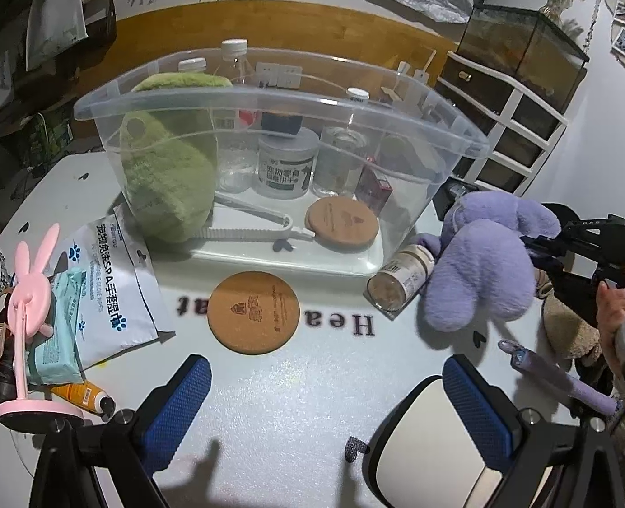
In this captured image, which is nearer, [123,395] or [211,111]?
[211,111]

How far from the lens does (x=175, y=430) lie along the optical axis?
0.072 m

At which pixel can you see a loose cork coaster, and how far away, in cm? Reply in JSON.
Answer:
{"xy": [253, 312], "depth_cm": 27.7}

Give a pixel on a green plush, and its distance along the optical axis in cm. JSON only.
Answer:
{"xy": [169, 166], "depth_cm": 22.9}

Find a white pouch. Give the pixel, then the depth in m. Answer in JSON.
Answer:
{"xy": [110, 284], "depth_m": 0.255}

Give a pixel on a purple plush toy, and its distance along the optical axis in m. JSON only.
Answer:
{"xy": [485, 257], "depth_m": 0.232}

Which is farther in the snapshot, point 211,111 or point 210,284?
point 210,284

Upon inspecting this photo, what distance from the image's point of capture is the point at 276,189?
25.3 centimetres

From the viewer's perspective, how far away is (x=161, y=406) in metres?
0.069

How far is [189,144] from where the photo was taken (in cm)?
20.7

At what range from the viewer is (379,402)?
0.238 m

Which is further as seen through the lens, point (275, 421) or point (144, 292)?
point (144, 292)

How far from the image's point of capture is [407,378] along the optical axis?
0.846 feet

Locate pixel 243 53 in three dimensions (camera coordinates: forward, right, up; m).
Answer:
(0.267, -0.086, 0.246)

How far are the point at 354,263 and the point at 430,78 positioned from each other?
72.7 centimetres

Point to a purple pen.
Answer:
(557,377)

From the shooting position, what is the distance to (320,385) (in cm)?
24.3

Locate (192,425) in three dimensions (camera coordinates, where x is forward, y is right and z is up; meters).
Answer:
(0.196, -0.110, -0.150)

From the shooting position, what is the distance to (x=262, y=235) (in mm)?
344

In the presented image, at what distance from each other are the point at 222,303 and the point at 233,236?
0.095m

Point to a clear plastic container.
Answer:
(458, 117)

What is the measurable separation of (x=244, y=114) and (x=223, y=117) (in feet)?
0.054

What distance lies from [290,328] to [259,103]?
207 millimetres
